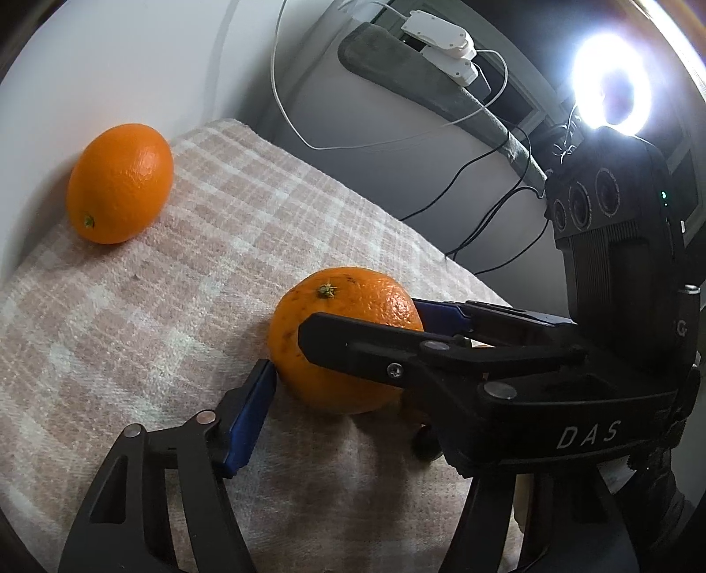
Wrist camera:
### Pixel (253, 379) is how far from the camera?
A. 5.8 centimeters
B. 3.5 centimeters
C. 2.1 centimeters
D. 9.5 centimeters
D.

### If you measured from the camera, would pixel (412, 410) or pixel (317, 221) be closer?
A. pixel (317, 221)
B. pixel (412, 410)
B.

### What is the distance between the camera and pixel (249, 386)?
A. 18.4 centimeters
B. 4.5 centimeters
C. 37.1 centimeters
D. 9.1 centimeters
D.

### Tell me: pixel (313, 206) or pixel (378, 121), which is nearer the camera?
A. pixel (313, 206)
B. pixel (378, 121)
A.

